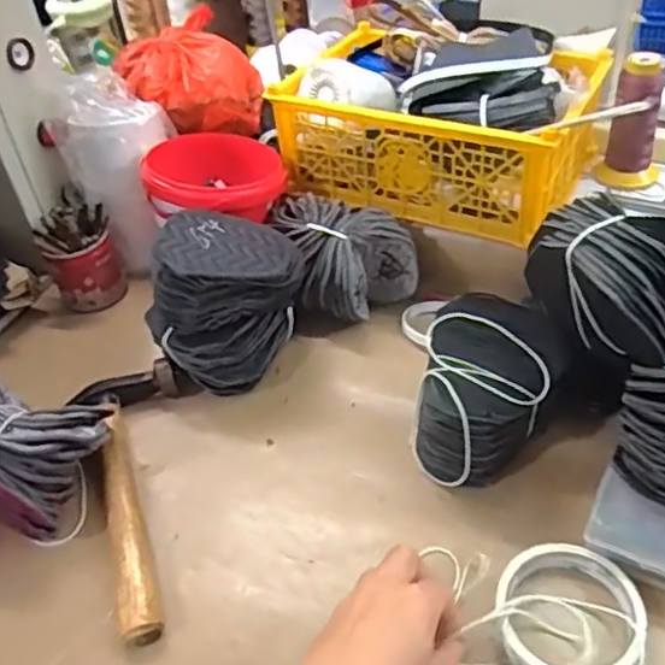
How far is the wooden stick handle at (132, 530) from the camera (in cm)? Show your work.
Opposite edges: (111, 417), (143, 646)
True span ≈ 17.0 cm
Span in pixels = √((143 − 111)² + (646 − 417)²) = 231 px
Focal length ≈ 730 px
Distance = focal length × true span / span in pixels = 730 × 17.0 / 231 = 53.7 cm
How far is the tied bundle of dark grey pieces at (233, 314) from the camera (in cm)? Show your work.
Opposite edges: (223, 213), (223, 395)
True span ≈ 15.7 cm
Span in pixels = 395 − 213 = 182 px
Distance = focal length × true span / span in pixels = 730 × 15.7 / 182 = 63.0 cm
